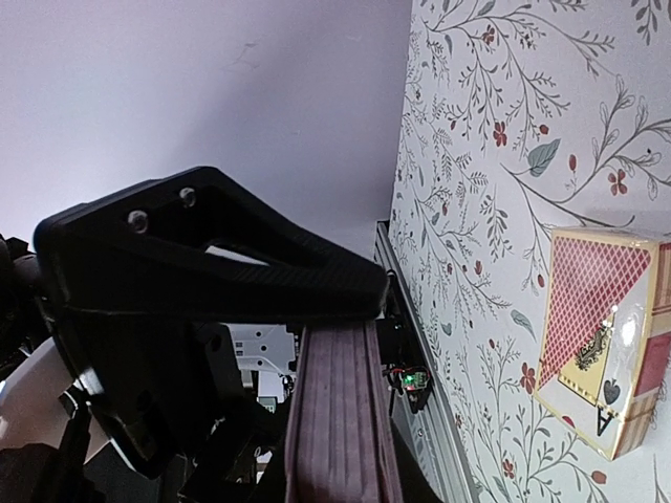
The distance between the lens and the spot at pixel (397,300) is four hundred seventy-five millimetres.
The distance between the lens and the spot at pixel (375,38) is four hundred twenty-one millimetres.
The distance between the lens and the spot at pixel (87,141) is four hundred sixty-one millimetres.
